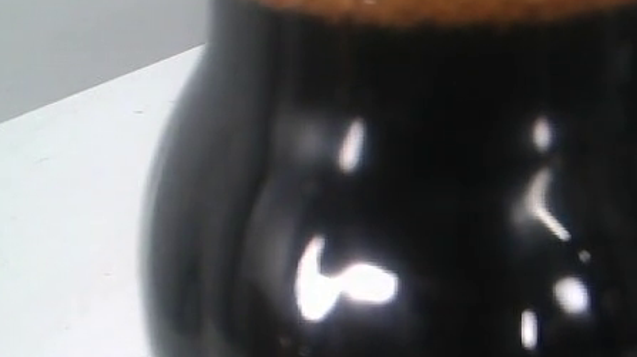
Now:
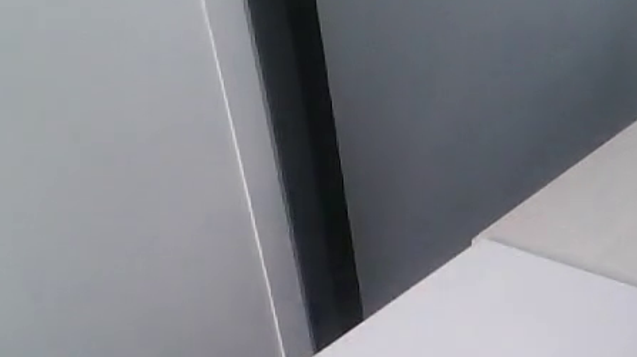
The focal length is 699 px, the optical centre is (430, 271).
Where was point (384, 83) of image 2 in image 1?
out of view
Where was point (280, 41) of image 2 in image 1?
out of view
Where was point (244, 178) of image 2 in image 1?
out of view
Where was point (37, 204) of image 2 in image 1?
out of view
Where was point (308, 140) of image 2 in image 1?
out of view
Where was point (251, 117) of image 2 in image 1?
out of view
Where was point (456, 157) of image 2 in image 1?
out of view
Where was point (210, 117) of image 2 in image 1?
out of view
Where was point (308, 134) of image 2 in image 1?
out of view
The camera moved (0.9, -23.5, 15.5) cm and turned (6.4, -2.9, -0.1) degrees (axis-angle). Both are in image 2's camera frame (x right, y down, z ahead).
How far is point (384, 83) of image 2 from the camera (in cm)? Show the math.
Match in image 1: out of view, so can't triangulate
Depth ≈ 103.5 cm
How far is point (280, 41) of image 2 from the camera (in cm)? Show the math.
Match in image 1: out of view, so can't triangulate
Depth ≈ 91.1 cm
